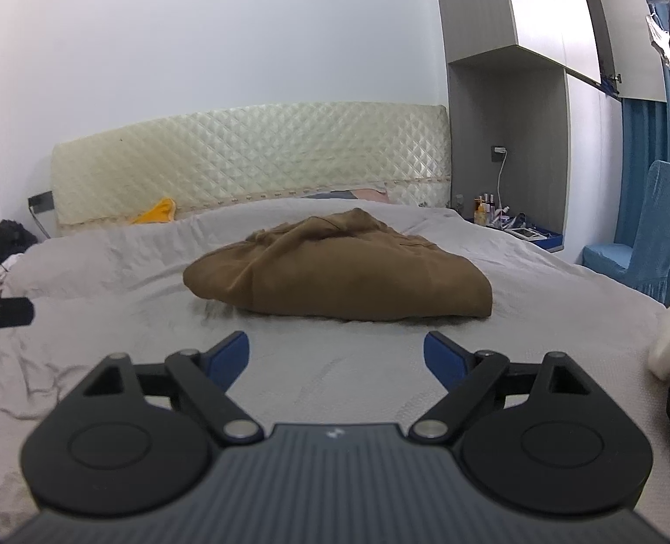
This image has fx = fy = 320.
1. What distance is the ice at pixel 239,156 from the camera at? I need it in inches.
Can't see any ice.
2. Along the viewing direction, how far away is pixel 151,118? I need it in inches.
39.8 in.
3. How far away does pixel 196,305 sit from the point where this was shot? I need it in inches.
26.0 in.
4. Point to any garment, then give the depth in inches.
345,272, 21.2 in
